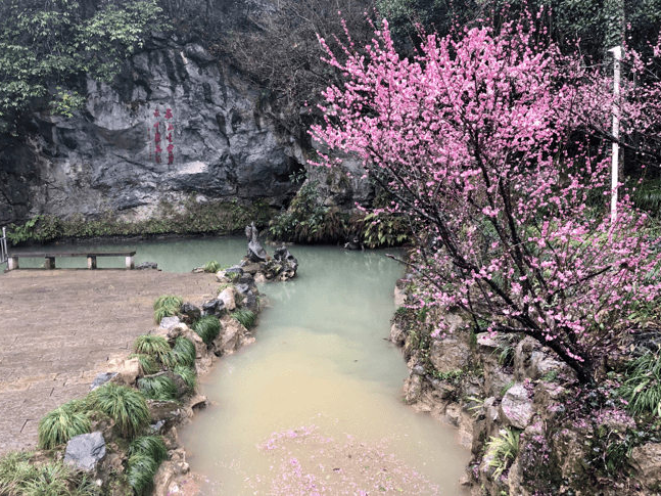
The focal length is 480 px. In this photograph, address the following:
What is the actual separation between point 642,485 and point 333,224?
1309cm

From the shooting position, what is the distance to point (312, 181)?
16.2 metres

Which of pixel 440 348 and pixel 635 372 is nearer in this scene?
pixel 635 372

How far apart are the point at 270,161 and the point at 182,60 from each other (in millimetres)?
4480

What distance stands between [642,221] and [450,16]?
8890mm

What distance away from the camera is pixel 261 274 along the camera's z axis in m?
11.6

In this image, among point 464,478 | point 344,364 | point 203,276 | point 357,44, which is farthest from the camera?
point 357,44

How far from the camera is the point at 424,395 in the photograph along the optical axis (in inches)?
221

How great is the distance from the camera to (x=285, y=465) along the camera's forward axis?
4448mm

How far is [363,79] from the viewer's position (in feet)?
15.6

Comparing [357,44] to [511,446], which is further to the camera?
[357,44]

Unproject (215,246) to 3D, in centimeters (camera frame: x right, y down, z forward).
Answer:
(-396, -4, 1643)

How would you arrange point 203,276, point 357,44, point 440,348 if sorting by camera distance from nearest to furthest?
point 440,348 < point 203,276 < point 357,44

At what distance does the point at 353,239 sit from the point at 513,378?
35.8ft

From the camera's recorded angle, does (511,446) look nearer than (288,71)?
Yes

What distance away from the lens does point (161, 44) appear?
16.2m

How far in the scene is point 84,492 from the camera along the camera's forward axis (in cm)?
336

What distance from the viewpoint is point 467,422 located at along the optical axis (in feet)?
16.6

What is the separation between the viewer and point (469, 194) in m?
3.52

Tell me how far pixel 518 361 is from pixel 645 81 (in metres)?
7.11

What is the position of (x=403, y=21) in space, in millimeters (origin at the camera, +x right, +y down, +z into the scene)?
(1992, -6194, 13067)

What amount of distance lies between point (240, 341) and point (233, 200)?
11.3 metres

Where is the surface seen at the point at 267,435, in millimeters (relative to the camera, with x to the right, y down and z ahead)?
(-658, 1946, 4979)
